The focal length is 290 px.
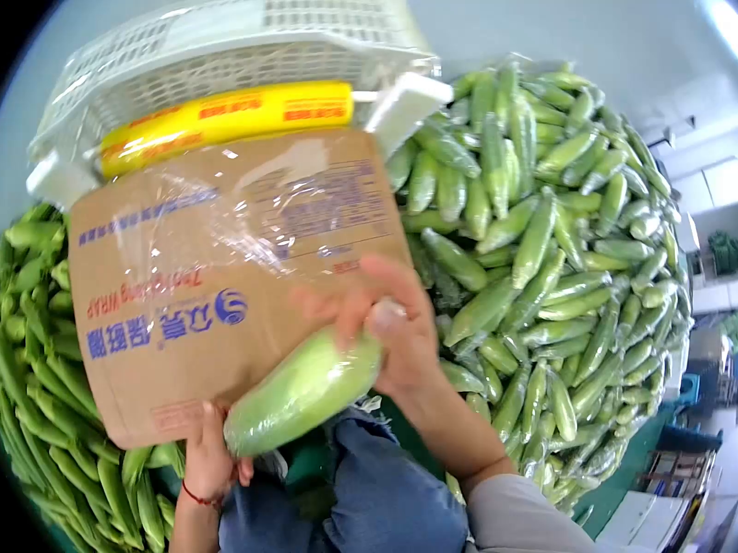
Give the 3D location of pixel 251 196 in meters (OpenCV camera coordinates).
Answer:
(-0.146, -0.097, 0.320)

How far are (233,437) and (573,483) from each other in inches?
44.26

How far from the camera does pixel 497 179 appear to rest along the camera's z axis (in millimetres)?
533

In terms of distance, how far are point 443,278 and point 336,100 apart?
41.7 centimetres

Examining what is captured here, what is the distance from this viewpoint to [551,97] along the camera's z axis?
0.56 m

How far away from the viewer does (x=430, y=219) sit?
1.854ft

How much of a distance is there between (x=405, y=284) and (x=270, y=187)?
0.23 meters

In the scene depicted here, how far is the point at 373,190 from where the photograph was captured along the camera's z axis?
375mm

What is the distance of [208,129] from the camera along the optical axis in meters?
0.31

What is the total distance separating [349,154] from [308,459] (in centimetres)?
59.8

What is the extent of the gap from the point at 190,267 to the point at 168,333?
0.08 metres

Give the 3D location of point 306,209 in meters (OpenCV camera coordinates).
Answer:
(-0.078, -0.082, 0.339)

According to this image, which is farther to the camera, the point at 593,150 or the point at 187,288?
the point at 593,150

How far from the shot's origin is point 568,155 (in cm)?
53.2

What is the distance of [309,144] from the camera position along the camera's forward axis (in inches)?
13.85

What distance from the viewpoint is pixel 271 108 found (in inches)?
13.19

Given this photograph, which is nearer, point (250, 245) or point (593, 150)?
point (250, 245)

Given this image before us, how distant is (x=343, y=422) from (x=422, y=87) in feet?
1.41

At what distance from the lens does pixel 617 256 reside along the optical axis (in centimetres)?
52.7

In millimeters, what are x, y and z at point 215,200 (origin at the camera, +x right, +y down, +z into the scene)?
(-188, -91, 300)
